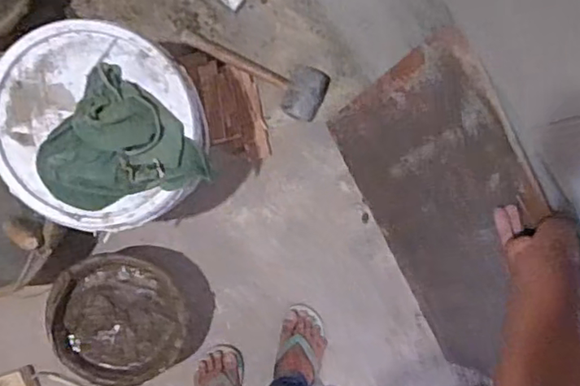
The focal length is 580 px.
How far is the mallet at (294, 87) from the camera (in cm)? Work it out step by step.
Opposite edges: (180, 40), (330, 83)
Physical size ≈ 31.3 cm
Size in the image = √((330 - 180)² + (83 - 40)²) = 156 px
Distance = focal length × physical size / size in the image = 580 × 31.3 / 156 = 116.4 cm
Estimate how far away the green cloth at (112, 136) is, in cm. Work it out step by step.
Opposite edges: (87, 77), (208, 176)
Physical size ≈ 23.5 cm
Size in the image = √((208 - 87)² + (176 - 77)²) = 156 px
Distance = focal length × physical size / size in the image = 580 × 23.5 / 156 = 87.4 cm
